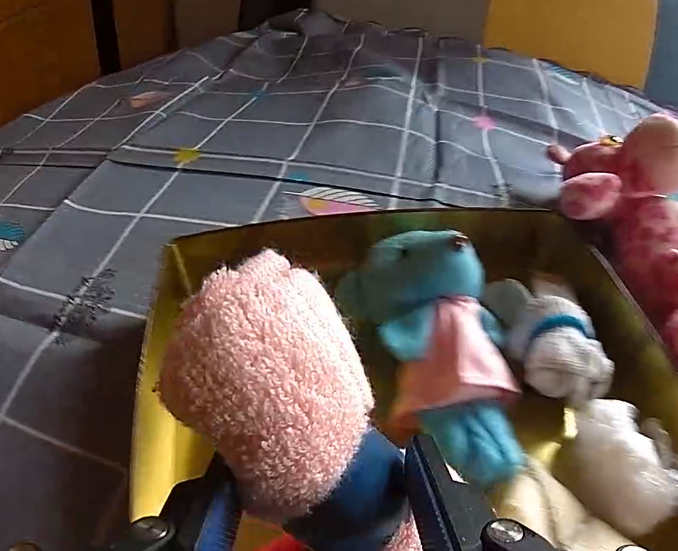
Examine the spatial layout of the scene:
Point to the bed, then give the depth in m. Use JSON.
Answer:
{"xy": [39, 226], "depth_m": 0.349}

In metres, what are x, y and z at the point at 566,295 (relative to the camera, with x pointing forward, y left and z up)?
(0.261, -0.146, -0.010)

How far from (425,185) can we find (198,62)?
47.7 cm

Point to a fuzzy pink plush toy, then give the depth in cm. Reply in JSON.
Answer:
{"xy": [268, 372], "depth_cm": 9.3}

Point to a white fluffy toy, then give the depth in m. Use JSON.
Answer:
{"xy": [622, 466], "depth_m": 0.169}

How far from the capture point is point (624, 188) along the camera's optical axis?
33.9 centimetres

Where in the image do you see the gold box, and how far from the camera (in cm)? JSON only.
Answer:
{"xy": [641, 340], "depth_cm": 22.2}

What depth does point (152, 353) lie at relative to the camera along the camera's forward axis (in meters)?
0.21

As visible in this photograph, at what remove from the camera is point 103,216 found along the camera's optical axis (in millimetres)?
355

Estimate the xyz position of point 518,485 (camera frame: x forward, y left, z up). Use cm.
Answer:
(17.0, -8.0, -9.0)

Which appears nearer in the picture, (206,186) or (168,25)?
(206,186)

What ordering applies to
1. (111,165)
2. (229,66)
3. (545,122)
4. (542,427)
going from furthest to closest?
(229,66) → (545,122) → (111,165) → (542,427)

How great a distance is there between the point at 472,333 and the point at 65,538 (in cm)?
23.3

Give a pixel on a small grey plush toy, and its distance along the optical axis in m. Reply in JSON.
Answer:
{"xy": [560, 346], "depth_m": 0.209}

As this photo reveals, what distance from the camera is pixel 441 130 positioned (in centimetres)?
50.3

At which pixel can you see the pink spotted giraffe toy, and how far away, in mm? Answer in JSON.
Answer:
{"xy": [662, 248], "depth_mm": 251}

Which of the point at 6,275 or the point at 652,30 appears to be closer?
the point at 6,275

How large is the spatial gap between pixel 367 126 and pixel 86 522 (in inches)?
17.64

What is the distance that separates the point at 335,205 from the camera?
14.76 inches

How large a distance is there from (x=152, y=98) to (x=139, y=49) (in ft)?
2.10

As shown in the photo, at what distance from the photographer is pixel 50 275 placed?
0.985 ft

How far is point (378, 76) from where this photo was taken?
588 mm

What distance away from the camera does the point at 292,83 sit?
59.9cm
